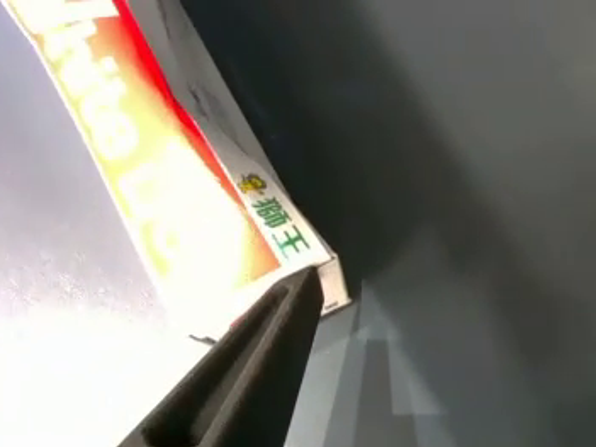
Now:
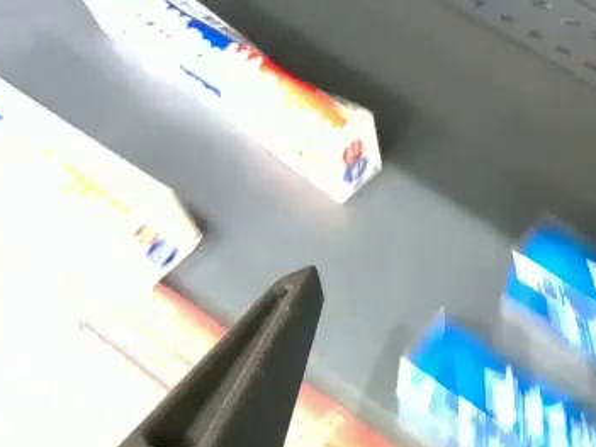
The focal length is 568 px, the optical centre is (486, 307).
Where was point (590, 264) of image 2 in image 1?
out of view
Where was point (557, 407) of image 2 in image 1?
out of view
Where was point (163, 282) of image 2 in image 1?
out of view
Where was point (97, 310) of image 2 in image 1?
out of view
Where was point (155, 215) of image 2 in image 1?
out of view
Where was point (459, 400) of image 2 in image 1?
out of view
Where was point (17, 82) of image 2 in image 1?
out of view
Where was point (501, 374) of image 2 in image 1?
out of view
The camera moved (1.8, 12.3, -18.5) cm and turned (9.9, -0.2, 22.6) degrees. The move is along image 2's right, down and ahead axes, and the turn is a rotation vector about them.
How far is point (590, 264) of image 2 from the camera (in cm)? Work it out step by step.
In image 1: out of view, so can't triangulate
Depth by eye ≈ 28.7 cm
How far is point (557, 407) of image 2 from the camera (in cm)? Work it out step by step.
In image 1: out of view, so can't triangulate
Depth by eye ≈ 25.2 cm
